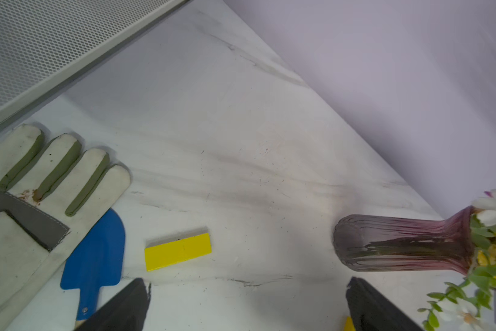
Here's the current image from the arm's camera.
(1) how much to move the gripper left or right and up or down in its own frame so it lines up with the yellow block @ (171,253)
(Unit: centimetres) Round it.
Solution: You'd move 12 centimetres to the left and 14 centimetres down.
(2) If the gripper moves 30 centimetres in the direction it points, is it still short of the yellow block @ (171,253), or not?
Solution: no
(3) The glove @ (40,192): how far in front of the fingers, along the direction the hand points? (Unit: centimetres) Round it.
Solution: About 16 centimetres along the axis.
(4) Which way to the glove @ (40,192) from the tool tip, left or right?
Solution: I'm going with left.
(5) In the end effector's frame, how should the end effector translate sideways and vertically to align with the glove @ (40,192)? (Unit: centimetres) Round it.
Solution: To center the glove @ (40,192) on the tool axis, the gripper moves 27 centimetres to the left and 5 centimetres down.
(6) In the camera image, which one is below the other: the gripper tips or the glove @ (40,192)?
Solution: The gripper tips appear below the glove @ (40,192) in the camera image.
